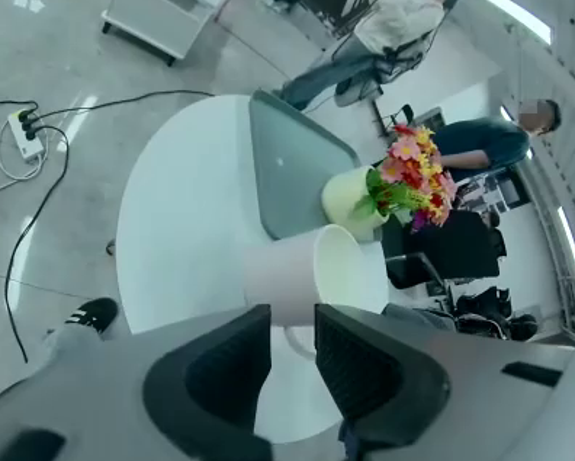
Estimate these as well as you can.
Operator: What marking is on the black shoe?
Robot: White stripes
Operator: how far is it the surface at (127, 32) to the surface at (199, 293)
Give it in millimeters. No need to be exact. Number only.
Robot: 1396
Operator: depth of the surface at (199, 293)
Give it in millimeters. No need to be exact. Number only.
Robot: 177
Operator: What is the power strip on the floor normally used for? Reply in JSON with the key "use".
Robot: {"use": "supplying electricity to several plugged-in devices"}
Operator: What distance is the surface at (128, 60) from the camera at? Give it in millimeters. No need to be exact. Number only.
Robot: 723
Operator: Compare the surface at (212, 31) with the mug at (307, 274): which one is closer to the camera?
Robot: mug at (307, 274)
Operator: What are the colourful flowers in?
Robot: A pale cream pot
